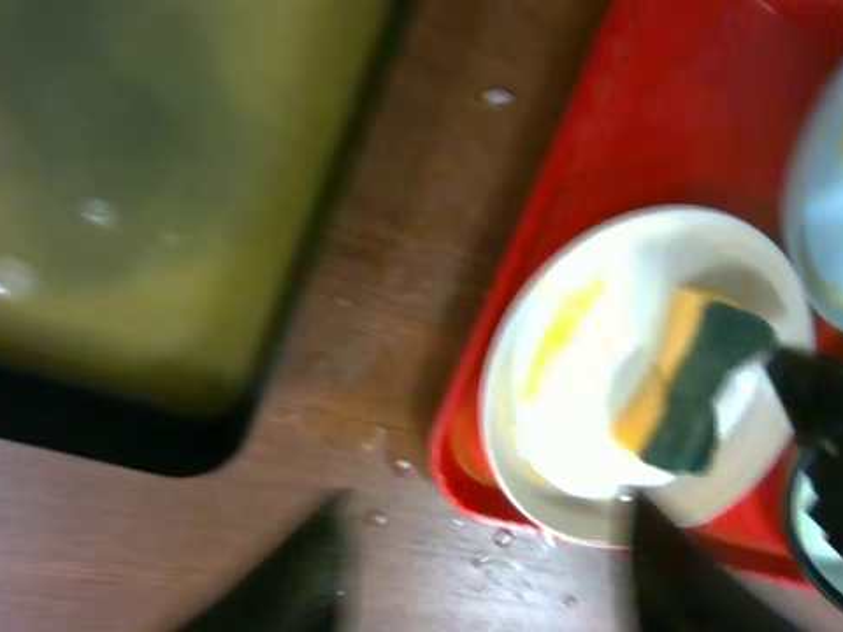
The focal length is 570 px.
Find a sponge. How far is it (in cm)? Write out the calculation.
Pixel: (717, 334)
Edges: (653, 464), (733, 304)
Size in pixels = sqrt((733 - 653)**2 + (464 - 304)**2) = 179 px
Physical size ~ 8.9 cm
Distance = focal length * physical size / size in pixels = 570 * 8.9 / 179 = 28.3 cm
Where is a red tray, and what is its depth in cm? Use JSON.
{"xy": [708, 71], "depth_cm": 27.0}
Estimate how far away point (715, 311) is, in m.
0.275
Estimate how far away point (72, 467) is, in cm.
25.1
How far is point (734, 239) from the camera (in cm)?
28.7
